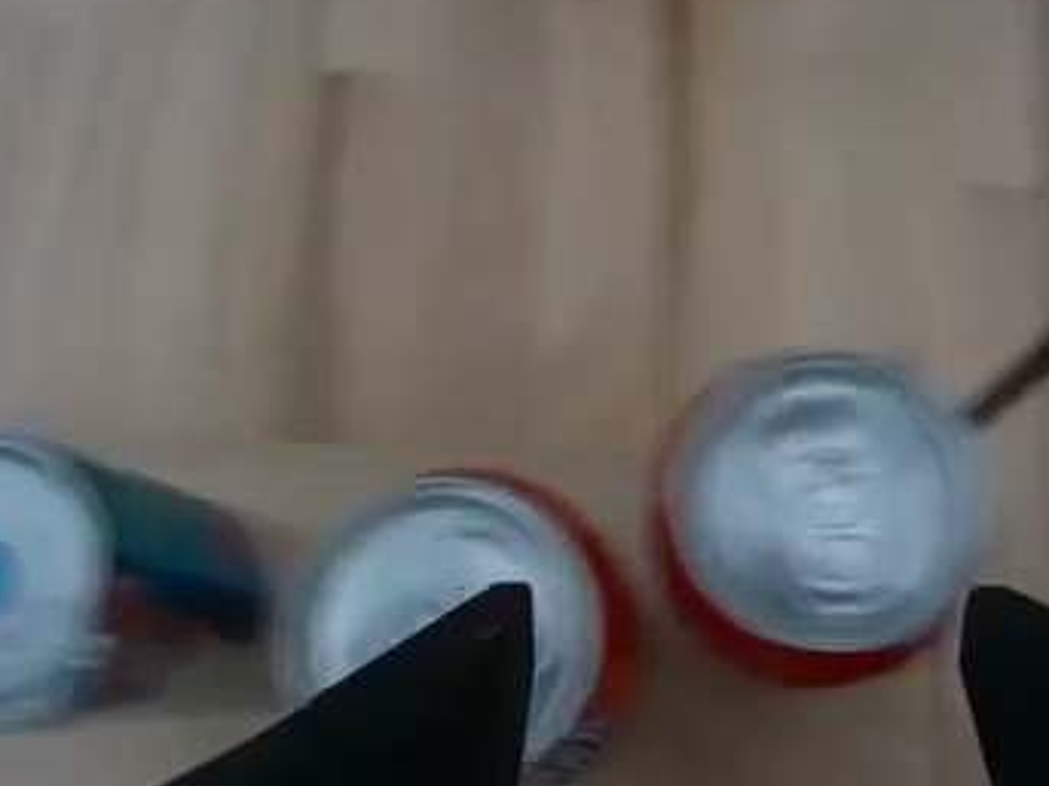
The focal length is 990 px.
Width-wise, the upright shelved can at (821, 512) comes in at 5.9 cm.
